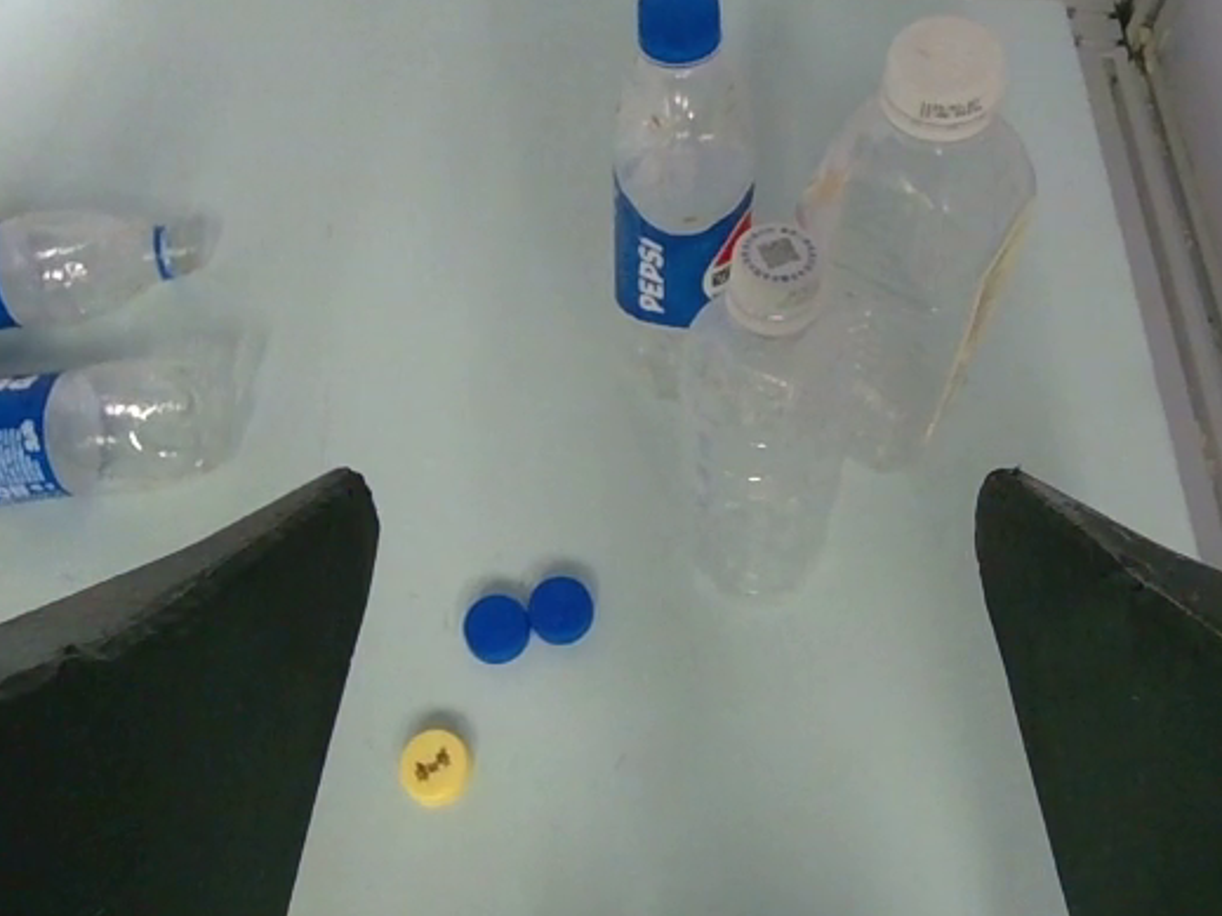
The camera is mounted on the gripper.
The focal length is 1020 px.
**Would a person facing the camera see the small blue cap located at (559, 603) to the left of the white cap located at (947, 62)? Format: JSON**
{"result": "no"}

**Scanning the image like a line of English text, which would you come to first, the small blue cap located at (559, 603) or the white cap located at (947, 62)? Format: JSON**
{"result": "the small blue cap"}

